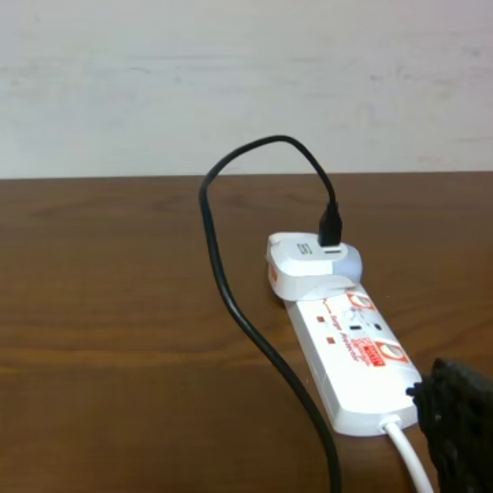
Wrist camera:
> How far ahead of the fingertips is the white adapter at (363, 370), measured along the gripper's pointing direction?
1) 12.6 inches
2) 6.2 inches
2
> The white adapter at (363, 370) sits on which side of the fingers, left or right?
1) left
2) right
2
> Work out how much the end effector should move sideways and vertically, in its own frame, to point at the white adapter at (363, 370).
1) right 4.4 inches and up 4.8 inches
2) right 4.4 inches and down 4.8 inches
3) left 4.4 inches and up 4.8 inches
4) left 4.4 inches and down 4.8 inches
2
